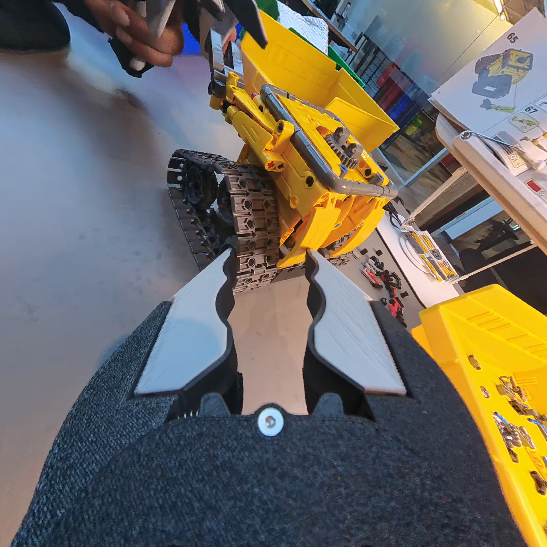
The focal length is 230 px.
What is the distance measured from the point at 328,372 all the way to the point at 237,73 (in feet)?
0.614

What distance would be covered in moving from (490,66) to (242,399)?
51.9 cm

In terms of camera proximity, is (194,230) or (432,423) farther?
(194,230)

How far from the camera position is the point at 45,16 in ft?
0.724

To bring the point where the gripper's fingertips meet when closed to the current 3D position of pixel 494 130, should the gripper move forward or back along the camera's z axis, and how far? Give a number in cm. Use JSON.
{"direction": "forward", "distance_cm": 15.1}

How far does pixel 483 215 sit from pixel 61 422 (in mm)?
4098

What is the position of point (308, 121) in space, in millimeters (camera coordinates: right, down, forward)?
(23, -97, 147)

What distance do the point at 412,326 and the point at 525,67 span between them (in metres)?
0.370

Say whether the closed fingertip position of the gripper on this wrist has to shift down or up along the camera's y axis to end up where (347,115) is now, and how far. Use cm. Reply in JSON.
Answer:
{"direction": "up", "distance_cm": 23.6}

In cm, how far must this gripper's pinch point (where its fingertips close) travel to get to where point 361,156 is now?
9.2

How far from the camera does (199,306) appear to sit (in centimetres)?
9.0

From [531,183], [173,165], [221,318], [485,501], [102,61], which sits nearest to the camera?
[485,501]

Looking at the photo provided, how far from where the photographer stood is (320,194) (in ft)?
0.408

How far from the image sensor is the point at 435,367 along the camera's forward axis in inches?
2.66

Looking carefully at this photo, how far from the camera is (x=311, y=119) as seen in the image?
0.152 meters

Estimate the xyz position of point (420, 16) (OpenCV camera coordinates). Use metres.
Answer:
(2.330, -4.062, 3.633)

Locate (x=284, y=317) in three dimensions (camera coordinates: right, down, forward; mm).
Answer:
(10, 39, 206)

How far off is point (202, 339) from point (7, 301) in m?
0.122

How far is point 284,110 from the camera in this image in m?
0.137

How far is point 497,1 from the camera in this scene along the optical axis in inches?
123.67

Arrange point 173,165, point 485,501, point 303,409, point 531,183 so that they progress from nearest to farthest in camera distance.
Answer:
point 485,501
point 303,409
point 173,165
point 531,183

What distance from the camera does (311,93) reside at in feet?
1.784

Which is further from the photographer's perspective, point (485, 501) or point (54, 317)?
point (54, 317)

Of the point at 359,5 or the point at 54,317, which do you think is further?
the point at 359,5

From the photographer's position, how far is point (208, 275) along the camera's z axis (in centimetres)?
10.8

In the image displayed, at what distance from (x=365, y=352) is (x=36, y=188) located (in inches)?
8.69

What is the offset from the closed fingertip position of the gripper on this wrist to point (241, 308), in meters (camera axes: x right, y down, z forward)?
(-0.026, 0.043, 0.035)
